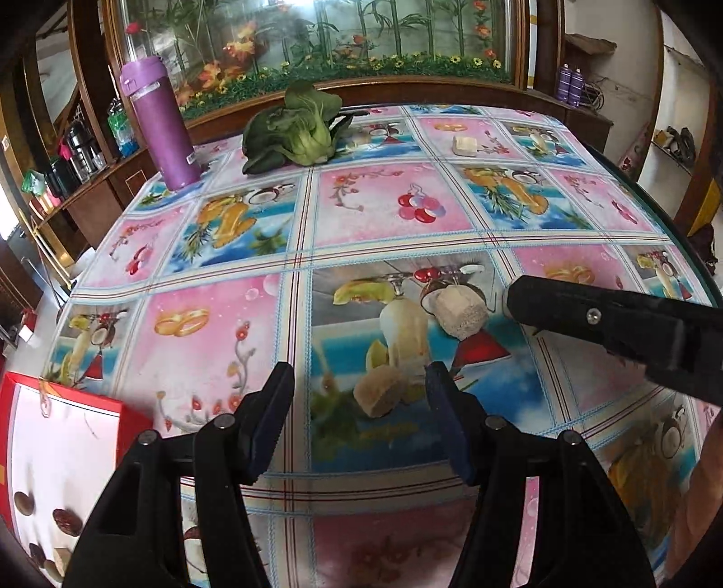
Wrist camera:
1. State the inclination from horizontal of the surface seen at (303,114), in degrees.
Roughly 60 deg
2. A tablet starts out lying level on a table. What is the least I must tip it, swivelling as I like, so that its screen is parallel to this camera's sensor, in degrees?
Roughly 39 deg
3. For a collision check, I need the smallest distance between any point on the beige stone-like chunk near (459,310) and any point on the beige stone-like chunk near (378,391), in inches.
Roughly 1.1 inches
